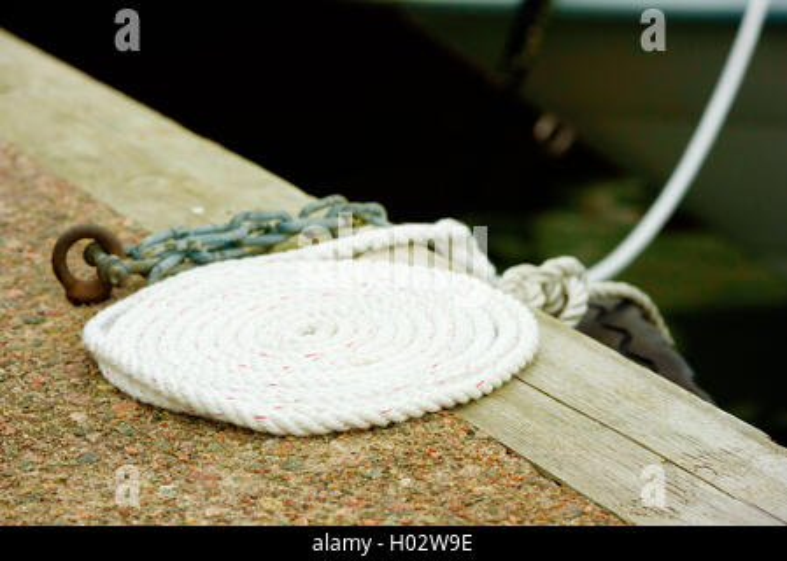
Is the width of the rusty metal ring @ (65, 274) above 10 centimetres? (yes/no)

no

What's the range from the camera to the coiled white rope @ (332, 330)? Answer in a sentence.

It's 111.8 centimetres away.

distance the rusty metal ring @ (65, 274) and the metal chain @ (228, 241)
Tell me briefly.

Best guess: 15.1 centimetres.

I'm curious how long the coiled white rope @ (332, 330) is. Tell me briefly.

About 40.0 centimetres.

